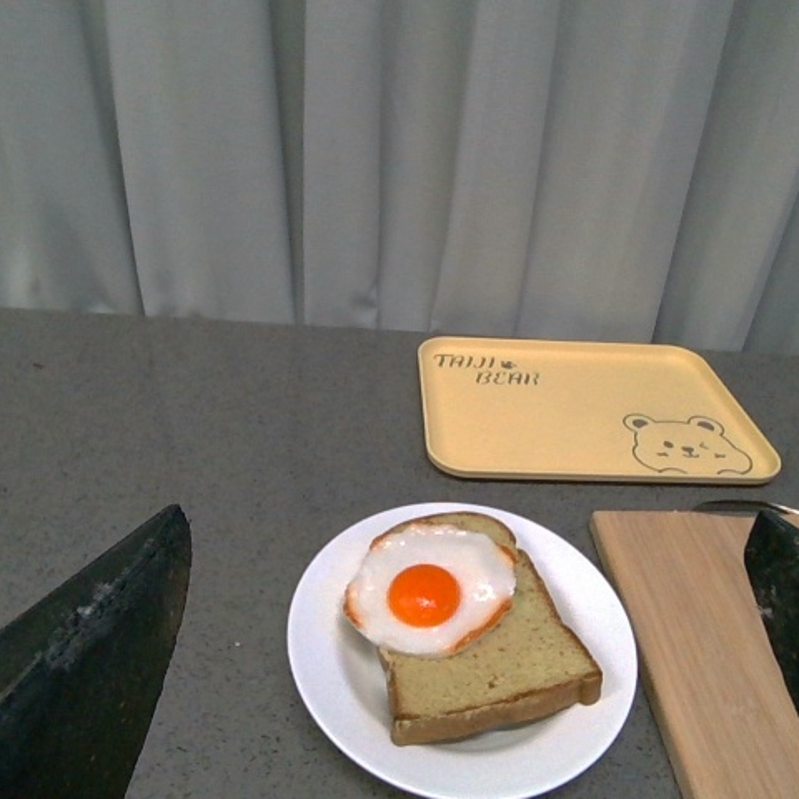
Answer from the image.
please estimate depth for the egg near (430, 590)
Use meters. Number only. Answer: 0.366
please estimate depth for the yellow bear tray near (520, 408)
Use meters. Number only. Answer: 0.638
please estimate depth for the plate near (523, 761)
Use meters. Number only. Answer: 0.323
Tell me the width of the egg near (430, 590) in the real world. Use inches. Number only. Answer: 3.4
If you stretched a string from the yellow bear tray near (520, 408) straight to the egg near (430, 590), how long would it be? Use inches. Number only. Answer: 12.1
